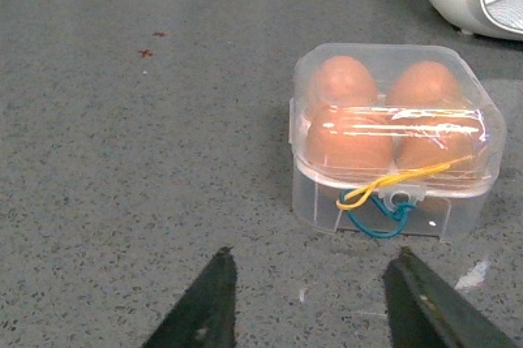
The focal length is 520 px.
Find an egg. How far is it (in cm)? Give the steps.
Pixel: (347, 141)
Edges: (307, 142), (393, 147)
Apparent span = √((393 − 307)² + (147 − 142)²) = 86 px
Real span ≈ 4.0 cm
Depth = focal length × real span ÷ apparent span = 520 × 4.0 ÷ 86 = 24.2 cm
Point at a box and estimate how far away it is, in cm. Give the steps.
Pixel: (397, 119)
Edges: (290, 136), (504, 145)
Apparent span = √((504 − 290)² + (145 − 136)²) = 214 px
Real span ≈ 9.8 cm
Depth = focal length × real span ÷ apparent span = 520 × 9.8 ÷ 214 = 23.8 cm
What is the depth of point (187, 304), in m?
0.081
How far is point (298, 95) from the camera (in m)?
0.271
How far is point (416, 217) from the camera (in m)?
0.248
